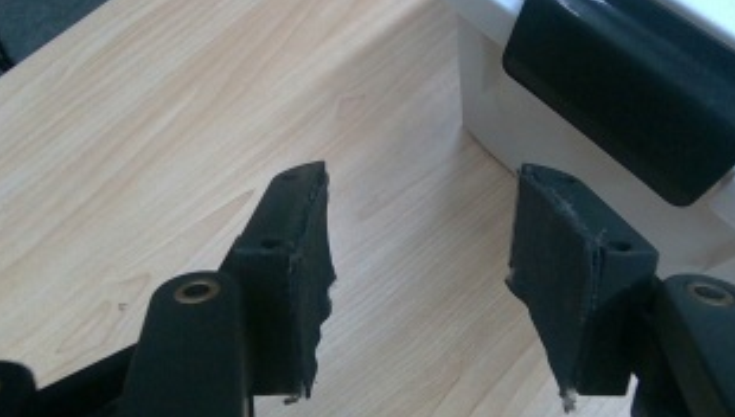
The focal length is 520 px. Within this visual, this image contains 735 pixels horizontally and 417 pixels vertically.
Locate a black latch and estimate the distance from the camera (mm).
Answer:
[641,84], 124 mm

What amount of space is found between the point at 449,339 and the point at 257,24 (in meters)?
0.23

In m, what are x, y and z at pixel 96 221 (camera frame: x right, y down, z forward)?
(-0.157, 0.007, 0.300)

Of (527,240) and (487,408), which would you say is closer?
(527,240)

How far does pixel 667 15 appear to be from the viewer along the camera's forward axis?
123mm

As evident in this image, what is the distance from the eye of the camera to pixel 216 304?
2.70 inches

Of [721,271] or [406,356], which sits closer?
[721,271]

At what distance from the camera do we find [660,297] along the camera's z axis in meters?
0.07

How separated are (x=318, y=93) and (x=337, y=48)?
33 millimetres

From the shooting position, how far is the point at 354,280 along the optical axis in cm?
26.3

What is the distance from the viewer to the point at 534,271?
99 millimetres

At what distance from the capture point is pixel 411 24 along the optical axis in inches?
12.28

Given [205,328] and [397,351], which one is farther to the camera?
[397,351]

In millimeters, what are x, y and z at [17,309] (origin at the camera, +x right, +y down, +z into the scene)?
(-194, 56, 289)

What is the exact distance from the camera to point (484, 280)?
252 mm

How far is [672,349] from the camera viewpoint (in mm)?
65

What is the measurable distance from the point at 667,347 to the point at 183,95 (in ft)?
1.02

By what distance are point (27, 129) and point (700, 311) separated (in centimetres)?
38.0
